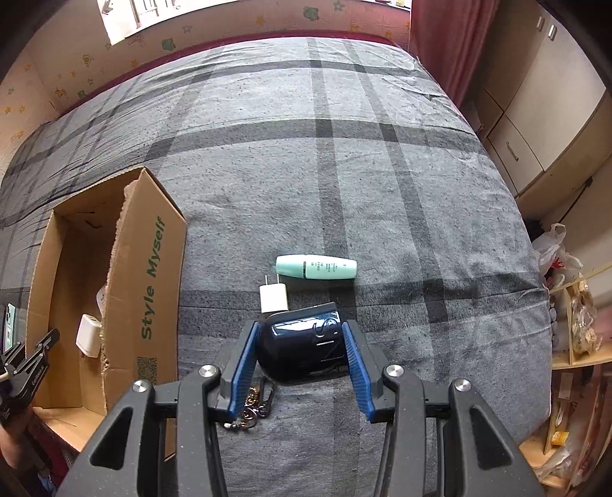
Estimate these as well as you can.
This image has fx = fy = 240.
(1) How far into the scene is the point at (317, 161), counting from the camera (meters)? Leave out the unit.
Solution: 0.328
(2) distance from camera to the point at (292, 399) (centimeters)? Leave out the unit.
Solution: 22.1
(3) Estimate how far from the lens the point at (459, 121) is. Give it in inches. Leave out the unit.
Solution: 14.6
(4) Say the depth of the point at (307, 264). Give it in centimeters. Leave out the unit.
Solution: 25.2
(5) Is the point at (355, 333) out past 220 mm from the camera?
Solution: No
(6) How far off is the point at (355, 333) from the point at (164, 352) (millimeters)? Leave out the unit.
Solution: 208
